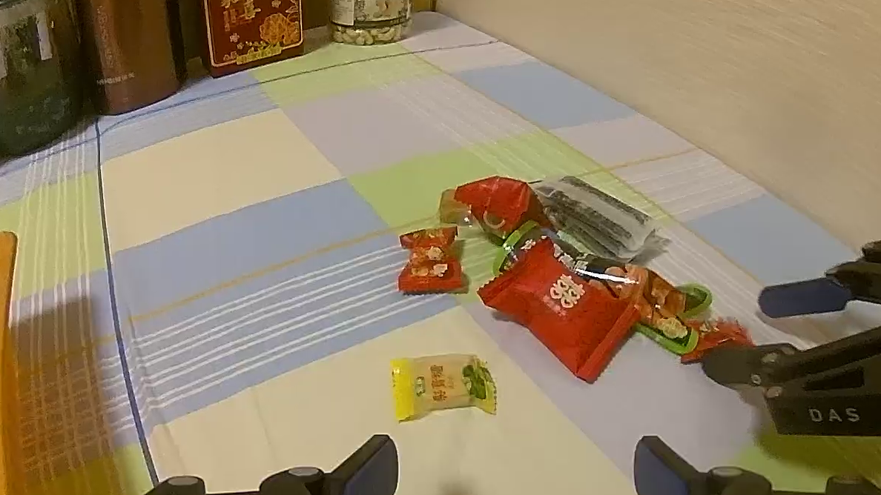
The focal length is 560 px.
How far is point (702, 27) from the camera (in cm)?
41.6
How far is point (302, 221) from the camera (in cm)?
32.2
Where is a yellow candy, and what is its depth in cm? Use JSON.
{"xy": [444, 387], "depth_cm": 23.5}
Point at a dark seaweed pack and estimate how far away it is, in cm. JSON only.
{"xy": [596, 217], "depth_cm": 32.3}
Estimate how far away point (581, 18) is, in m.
0.515
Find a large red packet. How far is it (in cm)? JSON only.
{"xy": [570, 306], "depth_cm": 25.9}
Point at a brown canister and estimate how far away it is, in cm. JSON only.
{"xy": [129, 13], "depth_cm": 36.2}
